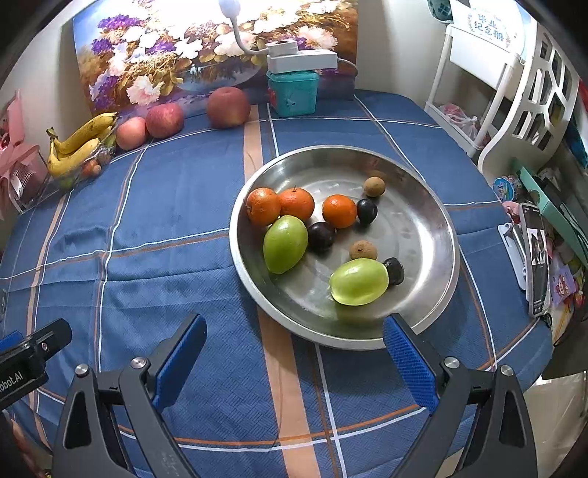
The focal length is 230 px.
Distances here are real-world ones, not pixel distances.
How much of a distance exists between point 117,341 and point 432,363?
0.27 m

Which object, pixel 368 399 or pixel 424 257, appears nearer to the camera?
pixel 368 399

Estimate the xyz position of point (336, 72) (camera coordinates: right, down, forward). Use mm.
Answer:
(89, -372, 350)

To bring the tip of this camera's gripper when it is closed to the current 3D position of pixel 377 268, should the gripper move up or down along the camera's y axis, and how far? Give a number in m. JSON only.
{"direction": "up", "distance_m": 0.024}

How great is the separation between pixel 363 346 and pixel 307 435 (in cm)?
9.2

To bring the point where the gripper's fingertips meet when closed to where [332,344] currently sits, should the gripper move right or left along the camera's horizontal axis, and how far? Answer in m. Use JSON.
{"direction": "right", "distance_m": 0.028}

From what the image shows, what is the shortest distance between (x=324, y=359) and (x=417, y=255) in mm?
149

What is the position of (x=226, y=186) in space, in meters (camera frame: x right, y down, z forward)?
(-0.084, -0.083, 0.266)

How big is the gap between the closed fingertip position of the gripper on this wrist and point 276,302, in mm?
56

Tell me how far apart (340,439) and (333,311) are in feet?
0.39

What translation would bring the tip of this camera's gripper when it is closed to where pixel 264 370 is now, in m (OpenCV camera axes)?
(-0.026, 0.063, 0.043)

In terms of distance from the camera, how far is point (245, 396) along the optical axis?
6.29 inches

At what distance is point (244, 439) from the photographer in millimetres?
139

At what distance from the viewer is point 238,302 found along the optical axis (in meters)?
0.20

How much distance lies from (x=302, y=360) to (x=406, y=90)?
67.7cm

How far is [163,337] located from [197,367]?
0.154 feet

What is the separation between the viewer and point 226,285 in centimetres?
20.8

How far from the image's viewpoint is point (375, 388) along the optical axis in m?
0.16

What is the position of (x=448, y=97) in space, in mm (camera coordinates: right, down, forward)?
(478, -478, 443)

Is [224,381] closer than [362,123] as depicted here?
Yes

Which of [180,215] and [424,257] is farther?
[180,215]

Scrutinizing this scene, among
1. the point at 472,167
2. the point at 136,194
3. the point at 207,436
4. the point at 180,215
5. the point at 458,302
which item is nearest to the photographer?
the point at 207,436

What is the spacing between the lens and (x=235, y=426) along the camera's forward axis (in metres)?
0.14

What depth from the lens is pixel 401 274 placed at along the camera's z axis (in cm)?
19.7

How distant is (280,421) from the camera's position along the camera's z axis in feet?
0.49

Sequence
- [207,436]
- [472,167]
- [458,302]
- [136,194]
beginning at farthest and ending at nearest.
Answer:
[472,167] > [136,194] > [458,302] > [207,436]

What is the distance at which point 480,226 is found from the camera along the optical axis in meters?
0.25
